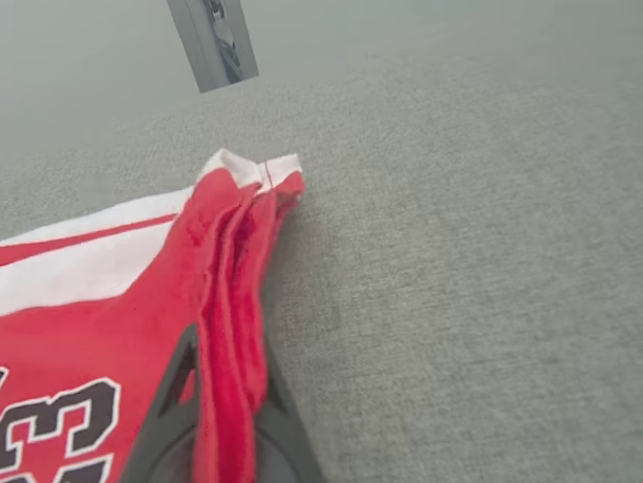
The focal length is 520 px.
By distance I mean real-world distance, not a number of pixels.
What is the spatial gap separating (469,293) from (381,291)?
0.071 feet

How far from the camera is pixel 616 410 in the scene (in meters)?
0.112

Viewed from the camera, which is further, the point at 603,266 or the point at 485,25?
the point at 485,25

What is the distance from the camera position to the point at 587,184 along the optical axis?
167mm

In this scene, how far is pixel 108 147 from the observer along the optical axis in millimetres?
271

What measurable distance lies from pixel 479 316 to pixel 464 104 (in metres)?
0.112

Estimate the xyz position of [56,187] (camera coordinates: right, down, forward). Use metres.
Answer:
(-0.132, -0.028, 0.243)

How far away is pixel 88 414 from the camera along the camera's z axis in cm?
10.1

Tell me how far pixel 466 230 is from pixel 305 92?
13.9 centimetres

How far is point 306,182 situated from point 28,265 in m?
0.102

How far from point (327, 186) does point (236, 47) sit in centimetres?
45.8

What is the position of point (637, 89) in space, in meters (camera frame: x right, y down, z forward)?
(0.106, -0.051, 0.205)

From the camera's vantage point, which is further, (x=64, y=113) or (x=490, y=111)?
(x=64, y=113)

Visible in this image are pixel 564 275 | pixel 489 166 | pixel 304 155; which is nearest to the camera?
pixel 564 275

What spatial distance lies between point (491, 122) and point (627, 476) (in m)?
0.133

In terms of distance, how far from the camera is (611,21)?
0.259 m

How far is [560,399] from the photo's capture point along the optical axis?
0.115m

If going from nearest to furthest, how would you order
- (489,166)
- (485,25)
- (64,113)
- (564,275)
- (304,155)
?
(564,275) < (489,166) < (304,155) < (485,25) < (64,113)

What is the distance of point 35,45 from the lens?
1.767ft

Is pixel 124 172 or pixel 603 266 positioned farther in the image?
pixel 124 172

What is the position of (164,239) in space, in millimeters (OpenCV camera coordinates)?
(-48, -1, 155)

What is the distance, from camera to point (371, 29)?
1.971 feet

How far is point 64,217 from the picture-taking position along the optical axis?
0.696 feet
